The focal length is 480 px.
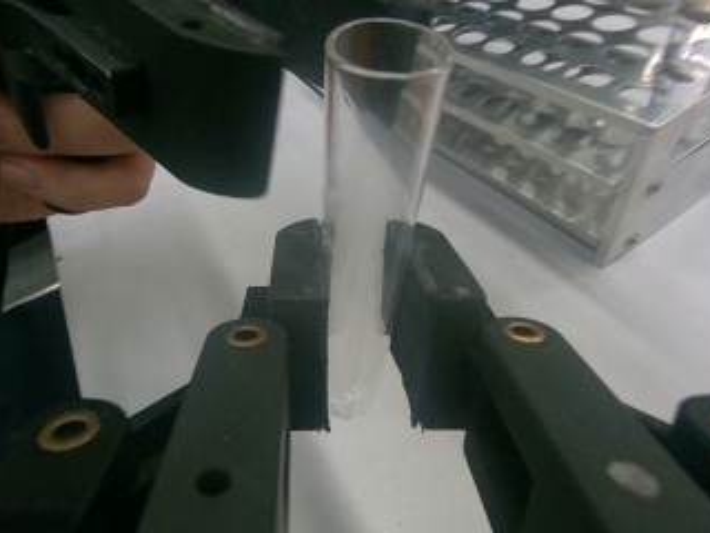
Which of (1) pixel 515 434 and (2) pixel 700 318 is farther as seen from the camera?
(2) pixel 700 318

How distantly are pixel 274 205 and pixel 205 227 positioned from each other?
0.044m

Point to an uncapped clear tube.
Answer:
[367, 189]

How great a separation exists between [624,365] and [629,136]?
8.9 cm

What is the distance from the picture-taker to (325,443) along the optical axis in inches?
7.48

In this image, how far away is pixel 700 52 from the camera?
208mm

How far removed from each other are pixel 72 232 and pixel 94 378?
125 millimetres

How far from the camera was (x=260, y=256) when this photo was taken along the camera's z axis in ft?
0.872

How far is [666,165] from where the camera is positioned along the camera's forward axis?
203 millimetres

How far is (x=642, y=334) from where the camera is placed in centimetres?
20.6

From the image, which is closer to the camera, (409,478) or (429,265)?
(429,265)

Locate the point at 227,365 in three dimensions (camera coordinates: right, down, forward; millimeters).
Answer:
(-17, 13, 65)

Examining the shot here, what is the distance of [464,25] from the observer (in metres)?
0.258

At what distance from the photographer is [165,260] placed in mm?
274

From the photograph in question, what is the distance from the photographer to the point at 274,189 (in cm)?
30.6

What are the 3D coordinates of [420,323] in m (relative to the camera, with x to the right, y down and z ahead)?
(0.011, 0.009, 0.080)

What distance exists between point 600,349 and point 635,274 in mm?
47

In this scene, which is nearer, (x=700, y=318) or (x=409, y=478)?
(x=409, y=478)
